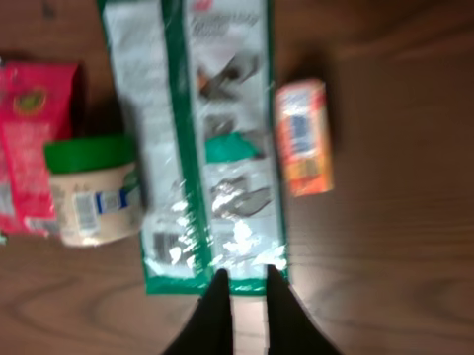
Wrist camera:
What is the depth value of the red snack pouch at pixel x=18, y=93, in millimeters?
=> 274 mm.
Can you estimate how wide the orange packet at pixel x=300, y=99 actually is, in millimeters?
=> 33 mm.
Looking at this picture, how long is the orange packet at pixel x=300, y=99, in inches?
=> 2.9 in.
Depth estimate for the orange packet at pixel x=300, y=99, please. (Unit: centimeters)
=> 20.4 cm.
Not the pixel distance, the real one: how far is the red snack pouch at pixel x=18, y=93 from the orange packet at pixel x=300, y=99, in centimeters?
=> 24.2 cm.
